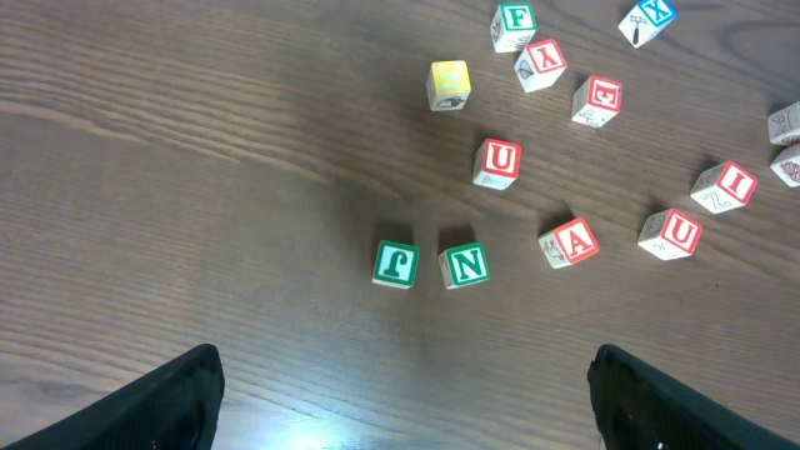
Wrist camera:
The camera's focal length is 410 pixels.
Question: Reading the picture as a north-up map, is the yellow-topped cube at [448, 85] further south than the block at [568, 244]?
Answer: no

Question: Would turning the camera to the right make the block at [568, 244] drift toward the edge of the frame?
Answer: no

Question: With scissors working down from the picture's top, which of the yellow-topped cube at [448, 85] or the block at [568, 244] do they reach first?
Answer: the yellow-topped cube

